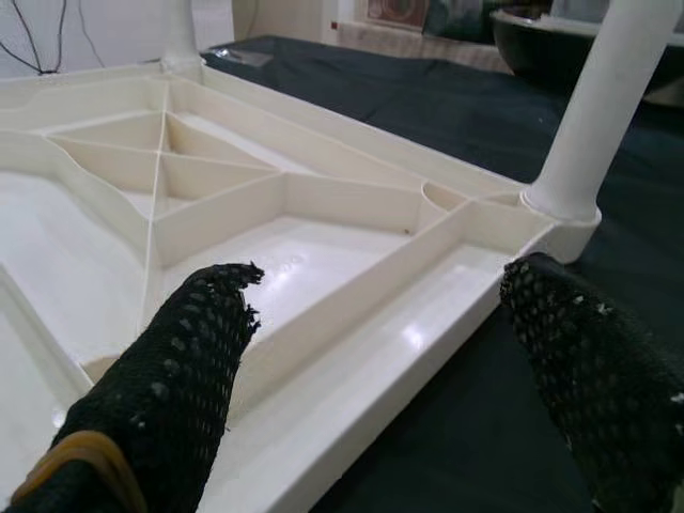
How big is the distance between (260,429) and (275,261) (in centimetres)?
9.7

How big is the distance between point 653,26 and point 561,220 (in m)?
0.100

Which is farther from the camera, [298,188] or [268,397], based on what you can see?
[298,188]

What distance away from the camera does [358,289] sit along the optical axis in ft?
0.626

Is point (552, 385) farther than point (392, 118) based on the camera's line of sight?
No

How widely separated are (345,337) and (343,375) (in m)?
0.020

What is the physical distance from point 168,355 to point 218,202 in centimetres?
17.5

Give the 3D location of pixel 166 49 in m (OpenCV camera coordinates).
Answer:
(-0.188, -0.215, 0.457)

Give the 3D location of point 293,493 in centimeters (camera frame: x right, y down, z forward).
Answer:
(-1.4, 7.0, 12.4)

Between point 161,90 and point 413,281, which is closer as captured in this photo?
point 413,281

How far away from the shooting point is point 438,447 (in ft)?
0.510

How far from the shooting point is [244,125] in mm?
372

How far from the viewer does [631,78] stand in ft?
0.702

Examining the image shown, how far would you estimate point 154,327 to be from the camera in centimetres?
7.0

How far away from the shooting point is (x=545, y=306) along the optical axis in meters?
0.083

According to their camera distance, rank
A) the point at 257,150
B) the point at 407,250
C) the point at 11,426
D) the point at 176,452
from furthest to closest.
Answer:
the point at 257,150, the point at 407,250, the point at 11,426, the point at 176,452

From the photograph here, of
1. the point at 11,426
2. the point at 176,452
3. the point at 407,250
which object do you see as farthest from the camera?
the point at 407,250

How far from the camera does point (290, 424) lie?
0.155m

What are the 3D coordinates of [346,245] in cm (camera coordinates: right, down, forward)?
(0.2, -0.4, 24.7)

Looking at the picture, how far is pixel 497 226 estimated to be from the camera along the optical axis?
0.814ft

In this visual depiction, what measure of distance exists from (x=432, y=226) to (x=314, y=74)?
45.1 cm

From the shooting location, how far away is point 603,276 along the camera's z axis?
24.6 cm
